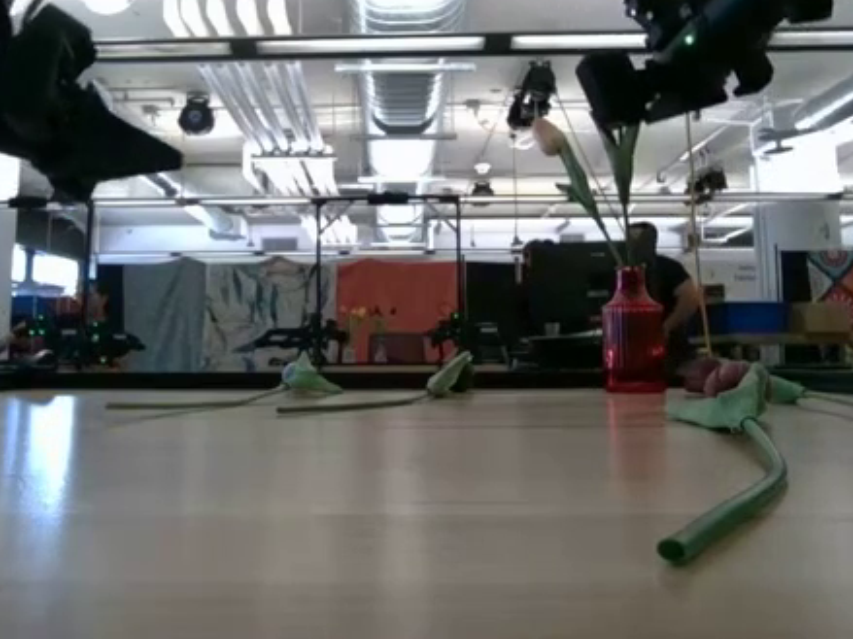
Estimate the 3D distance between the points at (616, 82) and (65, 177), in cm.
46.4
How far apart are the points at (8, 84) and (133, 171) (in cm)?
11.5
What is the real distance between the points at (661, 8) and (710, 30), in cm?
5.9
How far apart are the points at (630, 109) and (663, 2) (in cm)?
9.3
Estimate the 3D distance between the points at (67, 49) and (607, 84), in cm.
41.1
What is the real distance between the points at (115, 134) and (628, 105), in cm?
41.3
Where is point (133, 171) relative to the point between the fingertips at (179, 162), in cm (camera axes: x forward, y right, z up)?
-0.7, -3.3, -0.9
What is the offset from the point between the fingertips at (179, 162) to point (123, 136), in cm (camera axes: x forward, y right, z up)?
-2.2, -3.4, 1.4
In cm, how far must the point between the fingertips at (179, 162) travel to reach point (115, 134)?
4.8
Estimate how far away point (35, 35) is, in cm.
37.9
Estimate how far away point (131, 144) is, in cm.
46.3
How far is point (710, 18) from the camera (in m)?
0.49
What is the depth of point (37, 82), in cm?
37.6
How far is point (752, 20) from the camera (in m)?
0.47
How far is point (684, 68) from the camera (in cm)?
53.4
